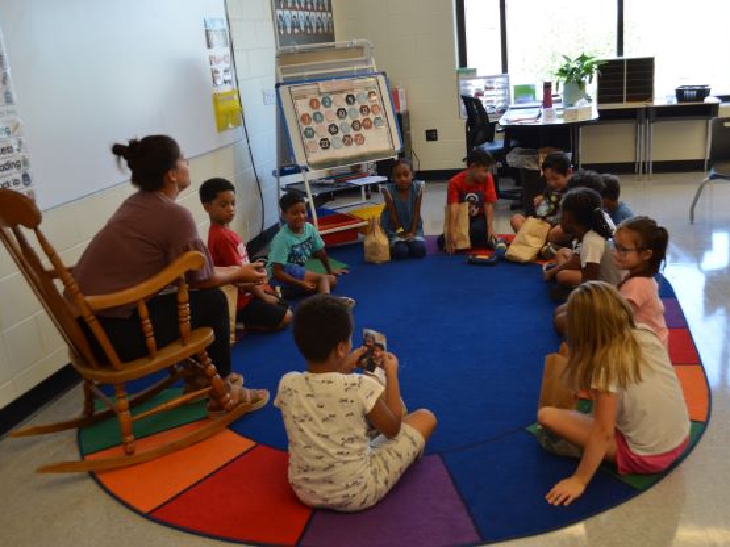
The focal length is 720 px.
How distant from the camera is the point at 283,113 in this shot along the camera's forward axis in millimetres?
5231

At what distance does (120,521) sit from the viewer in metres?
2.34

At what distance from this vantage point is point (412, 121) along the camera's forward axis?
7514 millimetres

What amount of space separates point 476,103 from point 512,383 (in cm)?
389

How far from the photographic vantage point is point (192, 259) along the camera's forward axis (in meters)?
2.53

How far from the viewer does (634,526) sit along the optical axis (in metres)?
2.07

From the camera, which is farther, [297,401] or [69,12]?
[69,12]

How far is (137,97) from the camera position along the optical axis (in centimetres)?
396

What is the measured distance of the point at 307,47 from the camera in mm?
5481

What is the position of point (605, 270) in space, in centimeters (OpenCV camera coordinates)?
(112, -2, 330)

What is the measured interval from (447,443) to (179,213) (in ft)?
4.20

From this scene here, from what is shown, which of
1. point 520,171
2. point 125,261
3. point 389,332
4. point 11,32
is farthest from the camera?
point 520,171

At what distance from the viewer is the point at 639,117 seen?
22.2 feet

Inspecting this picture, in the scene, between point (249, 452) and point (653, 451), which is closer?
point (653, 451)

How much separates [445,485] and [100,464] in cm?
124

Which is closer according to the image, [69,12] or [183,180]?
[183,180]

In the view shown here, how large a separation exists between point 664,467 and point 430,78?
5.68 m

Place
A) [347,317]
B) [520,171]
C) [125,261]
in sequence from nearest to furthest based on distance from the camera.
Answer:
[347,317], [125,261], [520,171]

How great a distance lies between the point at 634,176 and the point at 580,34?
5.04ft

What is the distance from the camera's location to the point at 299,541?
212 centimetres

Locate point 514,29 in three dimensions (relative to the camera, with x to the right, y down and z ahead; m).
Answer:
(1.54, -2.50, 7.31)

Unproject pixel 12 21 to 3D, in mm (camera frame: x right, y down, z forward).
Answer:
(-1499, -1072, 3084)

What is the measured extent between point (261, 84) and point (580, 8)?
3.49 metres
